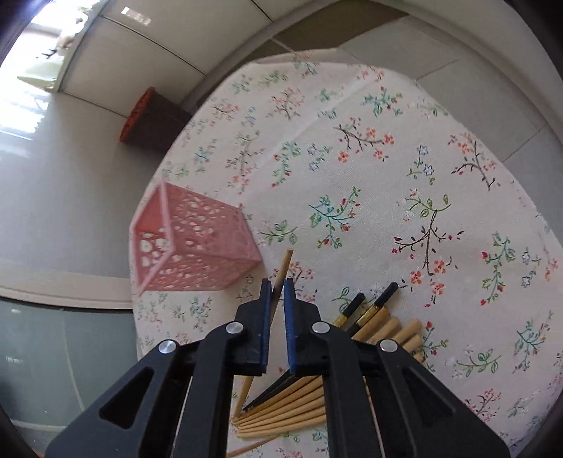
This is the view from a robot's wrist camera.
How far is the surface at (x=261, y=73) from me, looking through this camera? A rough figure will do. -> 25 cm.
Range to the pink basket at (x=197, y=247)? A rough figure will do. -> 15 cm.
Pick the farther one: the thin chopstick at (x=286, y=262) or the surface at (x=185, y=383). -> The thin chopstick at (x=286, y=262).
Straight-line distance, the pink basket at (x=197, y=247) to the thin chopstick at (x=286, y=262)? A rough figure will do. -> 7 cm.
